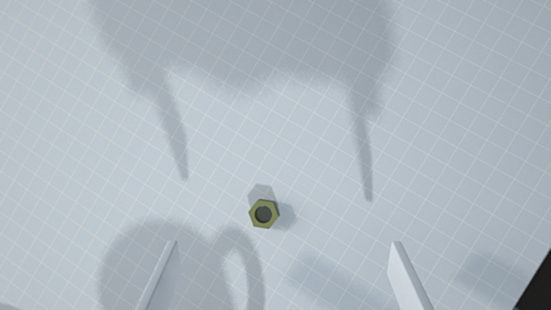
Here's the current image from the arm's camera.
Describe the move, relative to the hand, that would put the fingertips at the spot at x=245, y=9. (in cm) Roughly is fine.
3 cm to the left; 11 cm up; 10 cm forward
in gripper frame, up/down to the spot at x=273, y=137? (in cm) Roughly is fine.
4 cm up
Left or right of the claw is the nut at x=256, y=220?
Left
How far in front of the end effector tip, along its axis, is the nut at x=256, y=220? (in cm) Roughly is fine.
4 cm
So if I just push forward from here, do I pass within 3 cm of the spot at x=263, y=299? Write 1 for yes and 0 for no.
0
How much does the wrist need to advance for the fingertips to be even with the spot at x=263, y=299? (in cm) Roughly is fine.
2 cm
